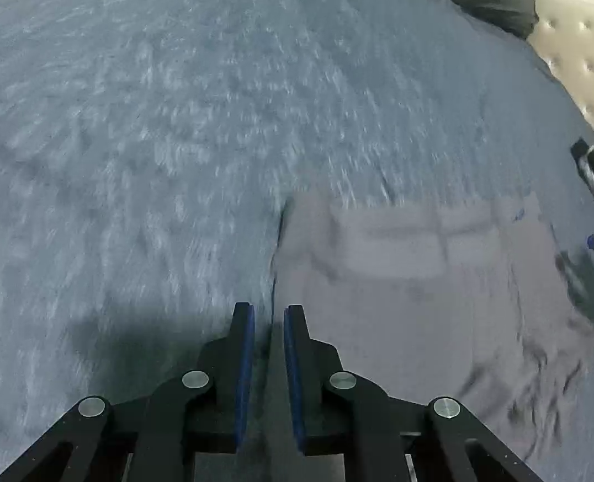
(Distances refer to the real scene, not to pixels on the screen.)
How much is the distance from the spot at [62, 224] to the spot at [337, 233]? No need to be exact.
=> 151 mm
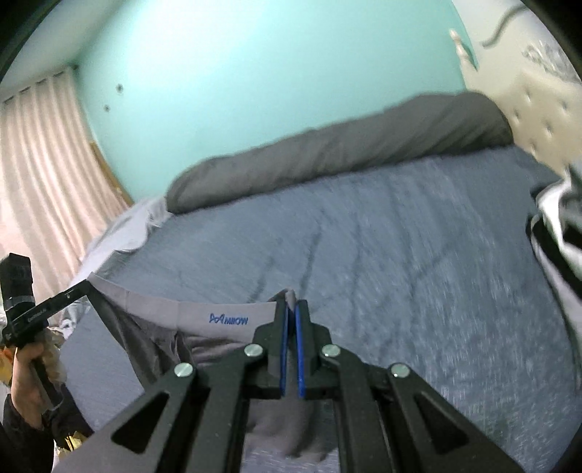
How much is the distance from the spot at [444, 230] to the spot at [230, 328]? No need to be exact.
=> 468 mm
